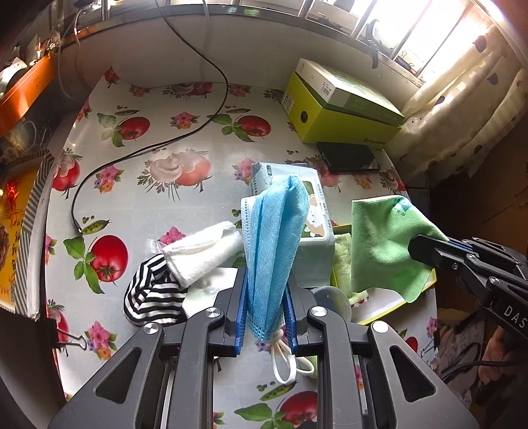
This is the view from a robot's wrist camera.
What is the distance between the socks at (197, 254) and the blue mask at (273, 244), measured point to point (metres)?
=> The actual distance between the socks at (197, 254) and the blue mask at (273, 244) is close to 0.148m.
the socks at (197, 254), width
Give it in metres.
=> A grasp on the socks at (197, 254) requires a jaw opening of about 0.046m.
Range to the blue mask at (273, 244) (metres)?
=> The blue mask at (273, 244) is at a depth of 0.091m.
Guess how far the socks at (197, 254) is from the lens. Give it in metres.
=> Relative to the camera, the socks at (197, 254) sits at a depth of 0.215m.
